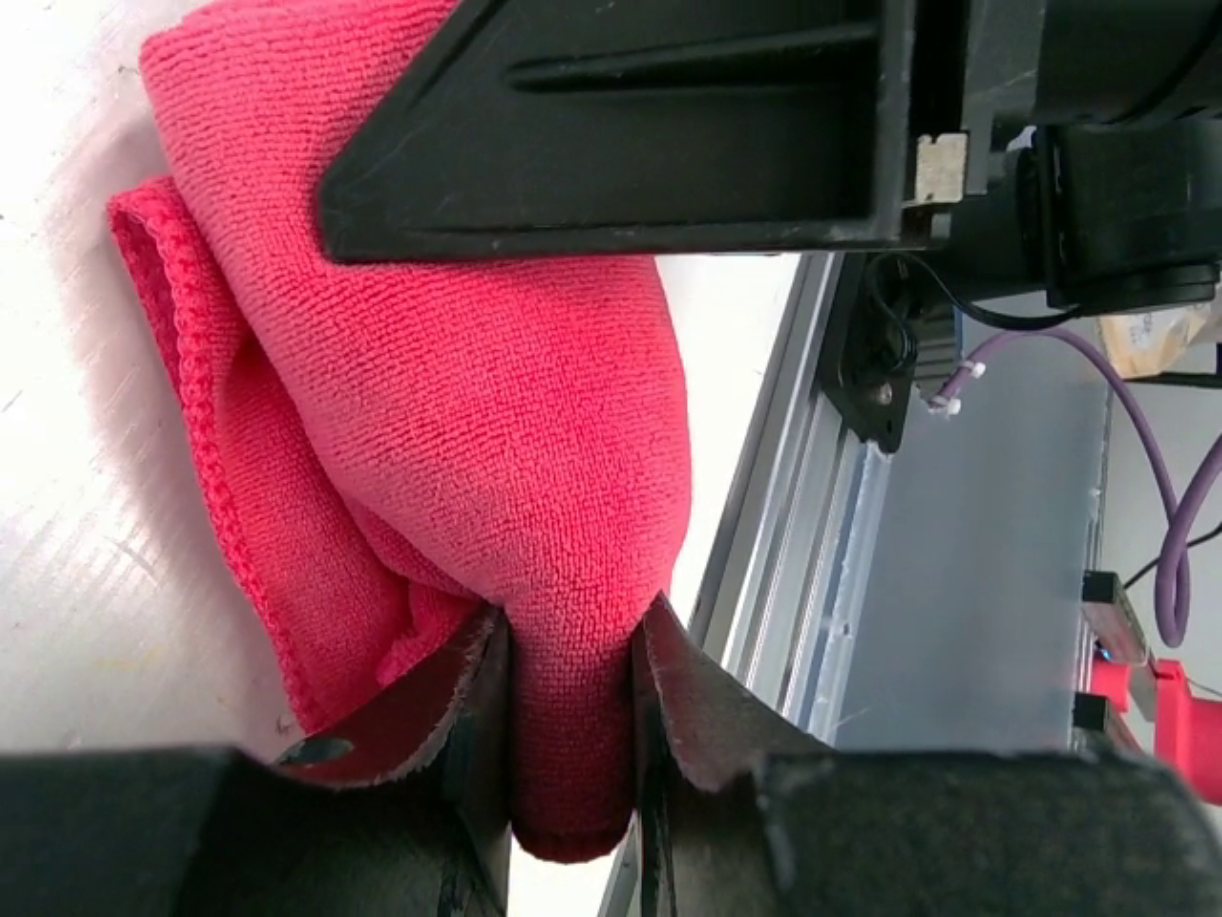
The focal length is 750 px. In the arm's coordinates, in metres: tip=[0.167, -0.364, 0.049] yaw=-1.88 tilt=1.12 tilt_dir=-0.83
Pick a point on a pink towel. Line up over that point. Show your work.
Pink towel: at (426, 438)
Spot straight below the gripper: (460, 573)
Error right in the picture ≈ -0.042 m
Error up in the picture ≈ 0.026 m
Picture right, in the arm's axes = (cos(yaw), sin(yaw)) = (cos(-1.88), sin(-1.88)) = (-0.304, -0.953)
Picture up, in the arm's axes = (-sin(yaw), cos(yaw)) = (0.953, -0.304)
Move = error right * picture right + error up * picture up = -0.042 * (-0.304, -0.953) + 0.026 * (0.953, -0.304) = (0.038, 0.032) m
New position = tip + move = (0.167, -0.364) + (0.038, 0.032) = (0.205, -0.332) m
Distance to move = sqrt(0.038^2 + 0.032^2) = 0.050 m
Lined up already (within 0.02 m)? 0.050 >= 0.02, so no
